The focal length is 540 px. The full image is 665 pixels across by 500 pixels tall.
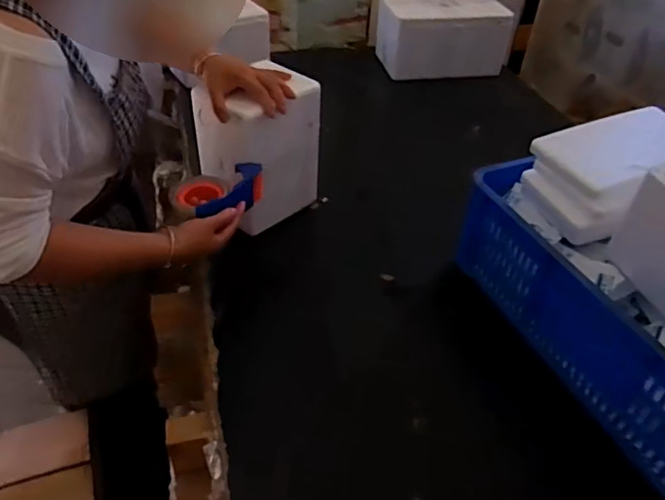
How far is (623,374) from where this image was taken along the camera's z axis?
0.675m

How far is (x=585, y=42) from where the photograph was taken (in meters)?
1.803

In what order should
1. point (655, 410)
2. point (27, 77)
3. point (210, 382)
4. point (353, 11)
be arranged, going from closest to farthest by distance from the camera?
point (27, 77) → point (655, 410) → point (210, 382) → point (353, 11)

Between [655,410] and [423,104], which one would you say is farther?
[423,104]

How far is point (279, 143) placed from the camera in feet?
3.089

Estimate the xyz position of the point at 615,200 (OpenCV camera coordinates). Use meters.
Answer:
(0.380, -0.066, 0.729)

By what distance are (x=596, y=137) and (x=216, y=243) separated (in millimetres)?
593

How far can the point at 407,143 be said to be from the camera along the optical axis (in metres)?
1.648

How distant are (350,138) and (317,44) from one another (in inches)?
11.69

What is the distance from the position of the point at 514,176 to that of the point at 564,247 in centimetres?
13.9

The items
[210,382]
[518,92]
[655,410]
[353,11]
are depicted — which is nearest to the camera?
[655,410]

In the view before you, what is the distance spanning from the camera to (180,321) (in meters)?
0.946

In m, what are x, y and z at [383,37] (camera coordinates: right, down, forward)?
(0.146, -0.613, 1.563)

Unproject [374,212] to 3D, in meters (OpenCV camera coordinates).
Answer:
(0.079, -0.070, 1.027)

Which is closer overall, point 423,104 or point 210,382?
point 210,382

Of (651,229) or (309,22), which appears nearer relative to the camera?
(651,229)

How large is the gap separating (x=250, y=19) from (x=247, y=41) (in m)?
0.058

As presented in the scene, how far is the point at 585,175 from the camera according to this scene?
777mm

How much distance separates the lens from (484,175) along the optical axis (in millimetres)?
869

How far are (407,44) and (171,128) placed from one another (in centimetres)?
68.7

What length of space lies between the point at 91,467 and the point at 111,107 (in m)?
0.644

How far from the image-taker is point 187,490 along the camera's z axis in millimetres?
768

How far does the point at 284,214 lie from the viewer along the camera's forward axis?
1036mm
